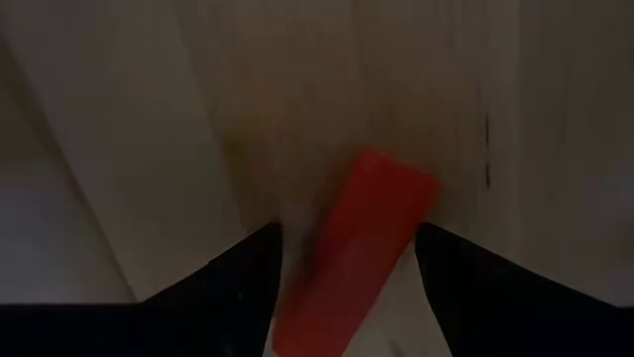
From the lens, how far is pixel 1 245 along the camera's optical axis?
109 mm

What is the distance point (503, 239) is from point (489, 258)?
53 mm

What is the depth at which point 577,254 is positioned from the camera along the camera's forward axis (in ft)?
0.406

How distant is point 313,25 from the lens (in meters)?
0.090

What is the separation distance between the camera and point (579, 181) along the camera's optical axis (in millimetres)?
113

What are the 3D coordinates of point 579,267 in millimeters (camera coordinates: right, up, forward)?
(103, -34, 126)

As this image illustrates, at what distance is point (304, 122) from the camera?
0.100 metres

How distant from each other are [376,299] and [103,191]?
104 millimetres

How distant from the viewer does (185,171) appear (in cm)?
10.3

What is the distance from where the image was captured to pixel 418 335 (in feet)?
0.439

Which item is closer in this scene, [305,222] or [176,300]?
[176,300]

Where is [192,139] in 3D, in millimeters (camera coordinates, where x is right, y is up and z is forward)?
(-40, 13, 100)

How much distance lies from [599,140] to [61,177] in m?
0.178

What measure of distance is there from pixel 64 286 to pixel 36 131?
0.057 meters

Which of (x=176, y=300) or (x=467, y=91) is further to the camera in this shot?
(x=467, y=91)

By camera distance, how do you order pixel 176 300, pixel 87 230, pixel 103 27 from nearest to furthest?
1. pixel 176 300
2. pixel 103 27
3. pixel 87 230

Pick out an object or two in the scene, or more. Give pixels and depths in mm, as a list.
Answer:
- red block [358, 247]: 110 mm

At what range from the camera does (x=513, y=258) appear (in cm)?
12.3
